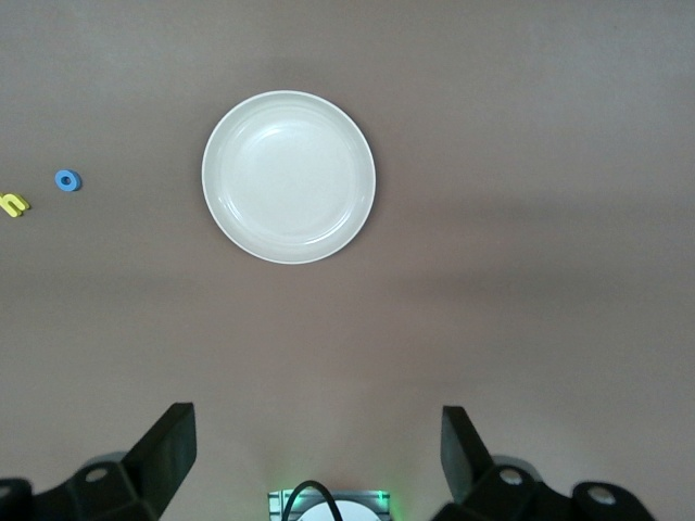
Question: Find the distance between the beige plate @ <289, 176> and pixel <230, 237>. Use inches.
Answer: Approx. 4.0in

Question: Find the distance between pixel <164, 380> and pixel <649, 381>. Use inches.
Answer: Approx. 27.9in

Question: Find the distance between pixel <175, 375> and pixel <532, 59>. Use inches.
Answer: Approx. 24.0in

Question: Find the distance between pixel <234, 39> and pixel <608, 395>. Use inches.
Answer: Approx. 27.4in

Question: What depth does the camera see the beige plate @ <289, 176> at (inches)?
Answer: Approx. 19.7in

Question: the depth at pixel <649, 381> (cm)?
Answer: Approx. 61.3cm

